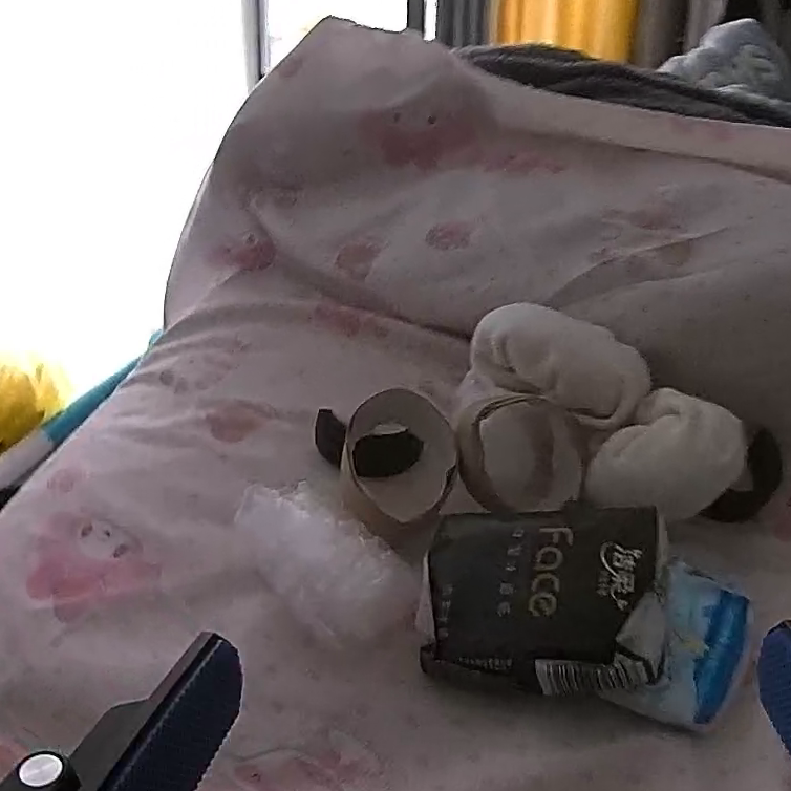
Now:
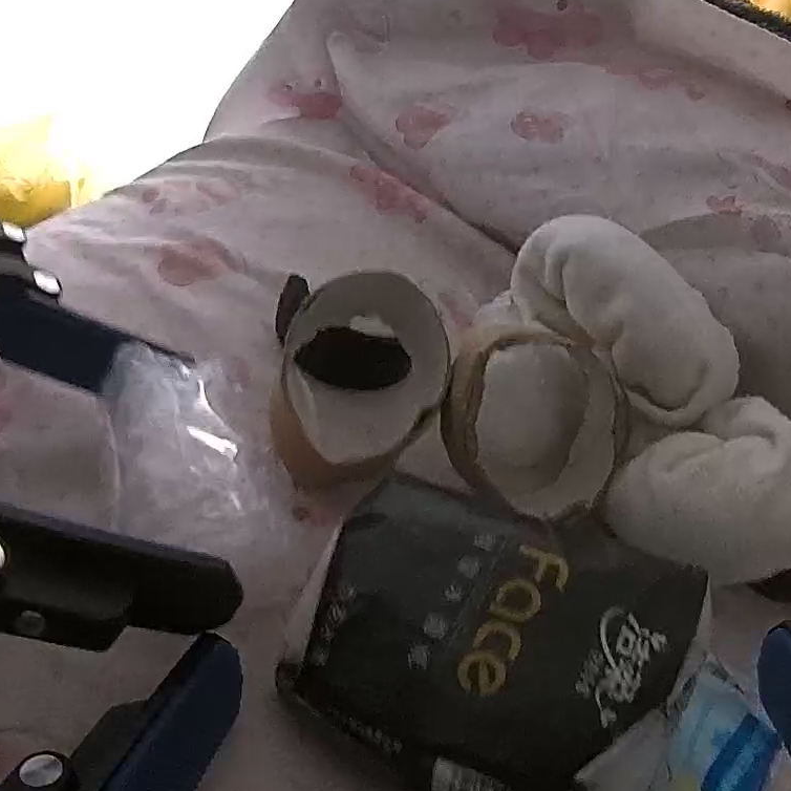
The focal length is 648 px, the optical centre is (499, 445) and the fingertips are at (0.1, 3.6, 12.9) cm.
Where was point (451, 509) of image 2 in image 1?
[491, 523]
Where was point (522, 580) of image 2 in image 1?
[548, 546]
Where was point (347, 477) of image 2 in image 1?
[416, 529]
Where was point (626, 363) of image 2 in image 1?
[568, 396]
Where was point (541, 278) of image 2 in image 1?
[492, 357]
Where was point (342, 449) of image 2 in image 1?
[406, 513]
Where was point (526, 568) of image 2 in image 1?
[547, 539]
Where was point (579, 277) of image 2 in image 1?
[518, 349]
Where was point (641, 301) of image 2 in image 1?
[565, 352]
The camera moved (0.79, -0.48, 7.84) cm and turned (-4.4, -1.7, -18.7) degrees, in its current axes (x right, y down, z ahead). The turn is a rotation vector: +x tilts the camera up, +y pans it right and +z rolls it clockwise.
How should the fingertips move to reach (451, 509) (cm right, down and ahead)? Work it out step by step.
Match in image 1: (491, 523)
Lens distortion: small
With the camera's turn undone = (491, 523) rotated by (4.4, 1.7, 18.7) degrees = (493, 470)
Parallax in x = 493 - 451 = 42 px
Pixels from centre = 493 - 499 = -6 px
Depth = (focal length · move right - pixels from centre · move ahead) / parallax = (648 · 0.79 - (-6) · 7.84) / 42 = (511.92 - (-47.04)) / 42 = 558.96 / 42 = 13.3 cm
Right of the camera = (x - centre x) · depth / focal length = (451 - 499) · 13.3 / 648 = -1.0 cm
Down from the camera = (y - centre y) · depth / focal length = (509 - 445) · 13.3 / 648 = 1.3 cm
From the fingertips = (right, down, depth) - fingertips = (-1.0, 1.3, 13.3) - (0.1, 3.6, 12.9) = (-1.1, -2.3, 0.4) cm
Between the fingers? no
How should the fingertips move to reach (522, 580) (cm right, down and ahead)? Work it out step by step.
Match in image 1: (548, 546)
Lens distortion: small
With the camera's turn undone = (548, 546) rotated by (4.4, 1.7, 18.7) degrees = (540, 510)
Parallax in y = 510 - 580 = -70 px
Pixels from centre = 510 - 445 = 65 px
Depth = (focal length · move down - pixels from centre · move ahead) / parallax = (648 · (-0.48) - 65 · 7.84) / (-70) = (-311.04 - 509.6) / (-70) = -820.64 / (-70) = 11.7 cm
Right of the camera = (x - centre x) · depth / focal length = (522 - 499) · 11.7 / 648 = 0.4 cm
Down from the camera = (y - centre y) · depth / focal length = (580 - 445) · 11.7 / 648 = 2.4 cm
From the fingertips = (right, down, depth) - fingertips = (0.4, 2.4, 11.7) - (0.1, 3.6, 12.9) = (0.3, -1.2, -1.2) cm
Between the fingers? maybe
